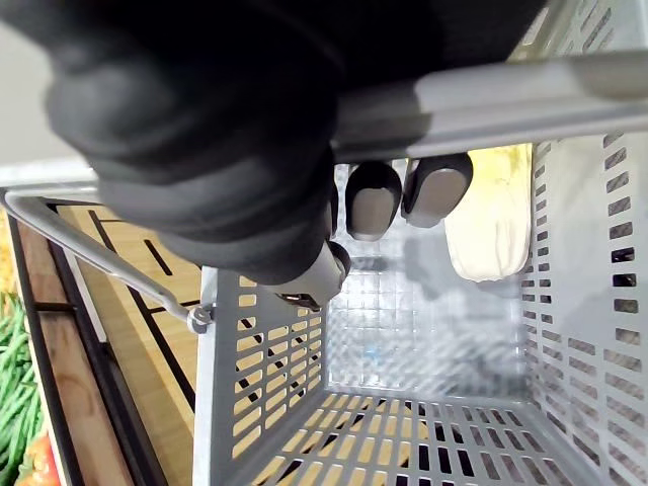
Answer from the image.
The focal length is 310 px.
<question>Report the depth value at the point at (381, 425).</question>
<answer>25.7 cm</answer>
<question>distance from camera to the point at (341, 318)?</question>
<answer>33.7 cm</answer>
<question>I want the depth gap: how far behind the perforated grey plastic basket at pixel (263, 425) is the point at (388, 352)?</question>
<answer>8.0 cm</answer>
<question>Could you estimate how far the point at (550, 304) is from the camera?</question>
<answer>23.7 cm</answer>
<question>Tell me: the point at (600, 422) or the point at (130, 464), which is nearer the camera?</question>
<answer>The point at (600, 422)</answer>
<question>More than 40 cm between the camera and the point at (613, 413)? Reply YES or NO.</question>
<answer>NO</answer>
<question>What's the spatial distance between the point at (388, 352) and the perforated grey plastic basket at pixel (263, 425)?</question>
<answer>14.6 cm</answer>
